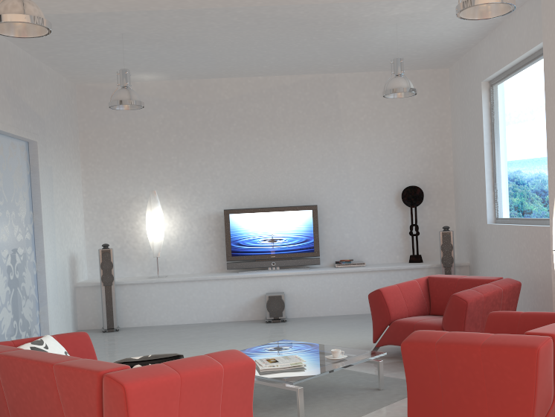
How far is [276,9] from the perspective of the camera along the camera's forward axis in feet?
22.0

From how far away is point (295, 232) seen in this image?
9.57m

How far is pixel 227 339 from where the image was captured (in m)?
7.80

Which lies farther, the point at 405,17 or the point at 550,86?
the point at 405,17

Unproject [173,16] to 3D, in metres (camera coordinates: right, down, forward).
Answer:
(-1.04, -1.93, 6.78)

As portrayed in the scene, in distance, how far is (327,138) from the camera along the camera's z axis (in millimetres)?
9832

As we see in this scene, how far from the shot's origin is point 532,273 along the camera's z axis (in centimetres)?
689

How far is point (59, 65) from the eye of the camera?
8614 mm

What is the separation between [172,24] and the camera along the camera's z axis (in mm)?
7055

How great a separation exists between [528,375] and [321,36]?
531 centimetres

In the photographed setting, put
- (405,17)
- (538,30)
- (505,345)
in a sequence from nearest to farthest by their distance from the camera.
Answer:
(505,345) → (538,30) → (405,17)

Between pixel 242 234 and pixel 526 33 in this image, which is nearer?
pixel 526 33

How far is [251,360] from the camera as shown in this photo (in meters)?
3.73

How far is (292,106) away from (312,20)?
2.76 metres

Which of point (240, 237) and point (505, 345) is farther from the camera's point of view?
point (240, 237)

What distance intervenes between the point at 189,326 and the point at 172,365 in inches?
223

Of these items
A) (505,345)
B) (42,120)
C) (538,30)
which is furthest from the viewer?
(42,120)

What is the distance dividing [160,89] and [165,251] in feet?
7.78

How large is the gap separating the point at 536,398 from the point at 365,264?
19.9 ft

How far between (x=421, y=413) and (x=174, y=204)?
21.2ft

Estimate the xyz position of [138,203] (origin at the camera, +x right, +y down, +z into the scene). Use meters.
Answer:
(-2.04, -0.07, 9.81)

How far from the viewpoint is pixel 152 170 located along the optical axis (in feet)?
32.2

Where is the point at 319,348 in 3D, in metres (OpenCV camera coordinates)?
(0.36, 1.19, 5.56)
